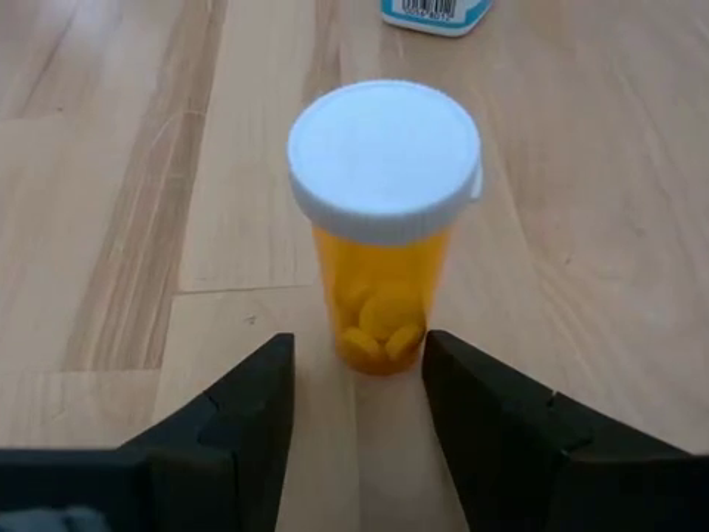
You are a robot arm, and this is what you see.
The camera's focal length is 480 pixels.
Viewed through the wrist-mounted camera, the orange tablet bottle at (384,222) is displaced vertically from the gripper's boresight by 39mm up.
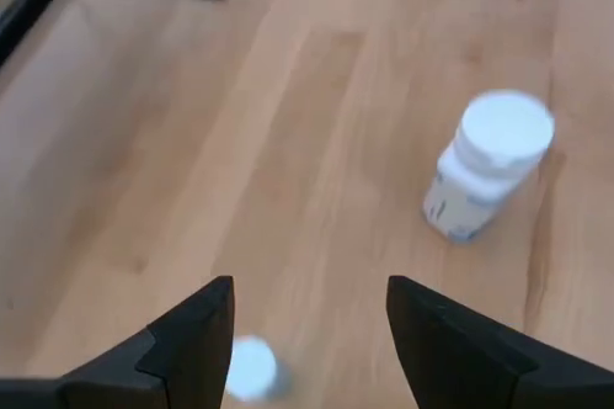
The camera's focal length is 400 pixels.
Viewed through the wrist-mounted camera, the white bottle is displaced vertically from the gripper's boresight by 21mm up.
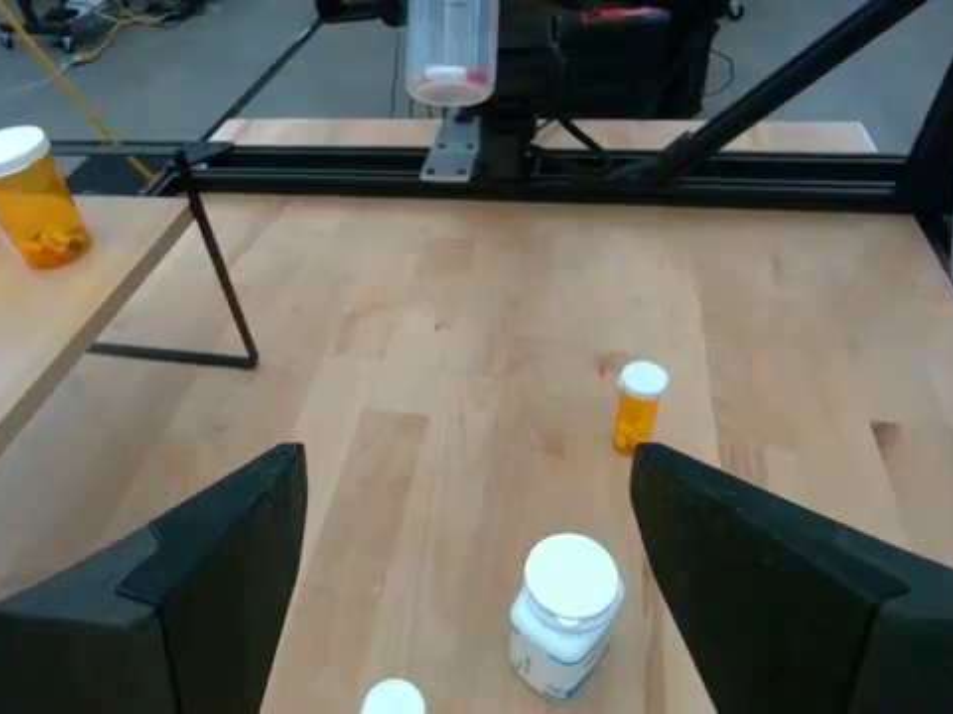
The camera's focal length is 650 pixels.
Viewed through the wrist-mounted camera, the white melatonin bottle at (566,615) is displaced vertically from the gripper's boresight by 129mm down.
